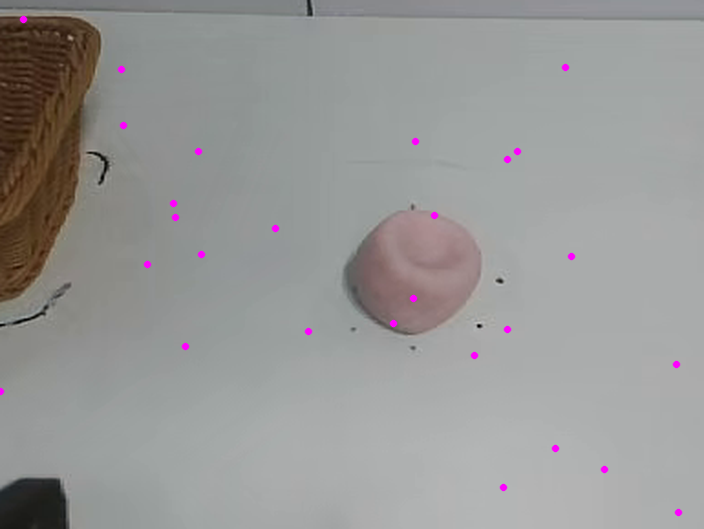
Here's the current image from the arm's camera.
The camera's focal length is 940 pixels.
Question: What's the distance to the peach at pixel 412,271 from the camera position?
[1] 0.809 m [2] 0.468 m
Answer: [2]

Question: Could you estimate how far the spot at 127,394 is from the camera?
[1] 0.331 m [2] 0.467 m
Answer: [2]

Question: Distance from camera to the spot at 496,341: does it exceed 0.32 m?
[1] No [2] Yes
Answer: [2]

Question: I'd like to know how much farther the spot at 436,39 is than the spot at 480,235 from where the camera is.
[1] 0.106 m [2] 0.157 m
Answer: [2]

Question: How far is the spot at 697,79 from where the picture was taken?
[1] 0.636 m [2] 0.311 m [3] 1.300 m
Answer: [1]

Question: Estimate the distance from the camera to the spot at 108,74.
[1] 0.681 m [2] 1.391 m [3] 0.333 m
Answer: [1]

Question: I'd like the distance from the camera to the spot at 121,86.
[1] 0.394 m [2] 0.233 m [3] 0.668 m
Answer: [3]

